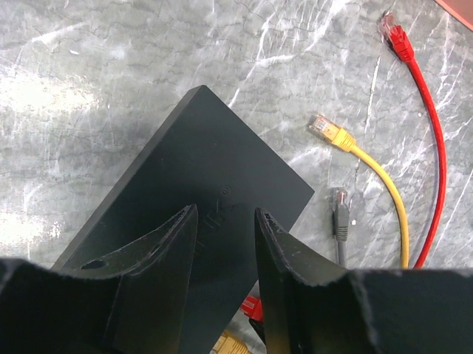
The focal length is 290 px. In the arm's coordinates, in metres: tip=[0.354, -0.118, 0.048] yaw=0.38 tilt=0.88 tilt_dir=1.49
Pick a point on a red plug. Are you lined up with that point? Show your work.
Red plug: at (252, 306)
Spot straight below the gripper: (215, 209)
Offset right in the image ≈ 0.033 m
Offset up in the image ≈ -0.072 m
Image right, in the arm's axes = (cos(yaw), sin(yaw)) = (cos(0.38), sin(0.38)) = (0.929, 0.371)
Image up, in the arm's axes = (-sin(yaw), cos(yaw)) = (-0.371, 0.929)
Move = offset right * image right + offset up * image up = 0.033 * (0.929, 0.371) + (-0.072) * (-0.371, 0.929) = (0.057, -0.055) m
New position = tip + move = (0.354, -0.118) + (0.057, -0.055) = (0.411, -0.173) m
Distance to move = sqrt(0.057^2 + (-0.055)^2) = 0.079 m
Lined up (within 0.02 m)? 0.079 >= 0.02, so no
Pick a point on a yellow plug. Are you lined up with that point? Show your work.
Yellow plug: at (225, 339)
Spot straight below the gripper: (215, 209)
Offset right in the image ≈ 0.012 m
Offset up in the image ≈ -0.090 m
Image right, in the arm's axes = (cos(yaw), sin(yaw)) = (cos(0.38), sin(0.38)) = (0.929, 0.371)
Image up, in the arm's axes = (-sin(yaw), cos(yaw)) = (-0.371, 0.929)
Move = offset right * image right + offset up * image up = 0.012 * (0.929, 0.371) + (-0.090) * (-0.371, 0.929) = (0.045, -0.079) m
New position = tip + move = (0.354, -0.118) + (0.045, -0.079) = (0.399, -0.197) m
Distance to move = sqrt(0.045^2 + (-0.079)^2) = 0.091 m
Lined up (within 0.02 m)? 0.091 >= 0.02, so no
